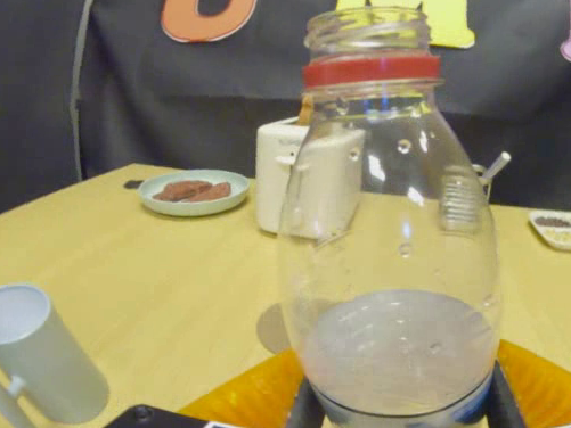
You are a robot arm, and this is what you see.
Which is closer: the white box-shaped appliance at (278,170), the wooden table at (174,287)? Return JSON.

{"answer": "wooden table"}

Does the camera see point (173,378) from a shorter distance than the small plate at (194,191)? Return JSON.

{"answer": true}

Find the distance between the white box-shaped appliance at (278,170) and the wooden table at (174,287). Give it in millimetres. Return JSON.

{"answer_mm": 215}

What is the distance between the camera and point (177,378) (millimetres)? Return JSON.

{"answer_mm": 249}

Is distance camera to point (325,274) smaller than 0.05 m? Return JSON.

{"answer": false}

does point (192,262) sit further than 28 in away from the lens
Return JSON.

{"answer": false}

